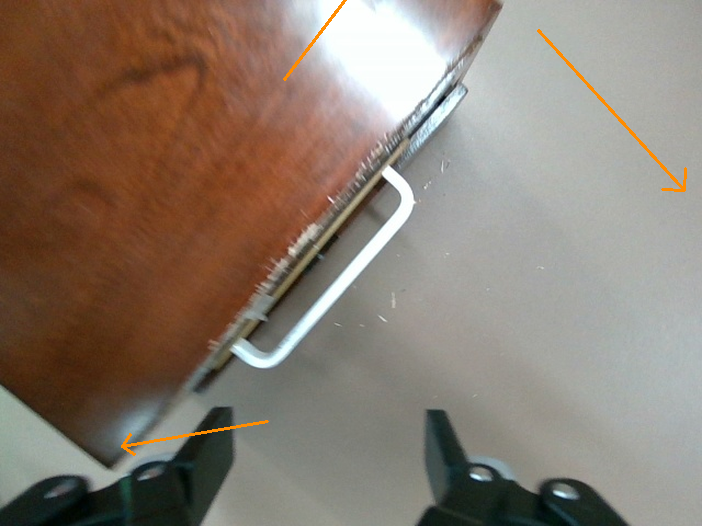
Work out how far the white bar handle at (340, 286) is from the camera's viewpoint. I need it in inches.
12.4 inches
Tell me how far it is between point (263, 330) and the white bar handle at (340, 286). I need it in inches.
7.0 inches
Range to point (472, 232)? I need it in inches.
16.5 inches
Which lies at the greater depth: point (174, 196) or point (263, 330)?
point (263, 330)
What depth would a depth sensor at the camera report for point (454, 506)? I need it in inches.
3.7 inches
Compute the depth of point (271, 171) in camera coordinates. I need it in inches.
8.7 inches
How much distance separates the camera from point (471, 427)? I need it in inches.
17.9 inches
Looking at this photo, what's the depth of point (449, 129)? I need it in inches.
16.0 inches
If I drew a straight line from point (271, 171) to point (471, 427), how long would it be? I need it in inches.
14.3 inches
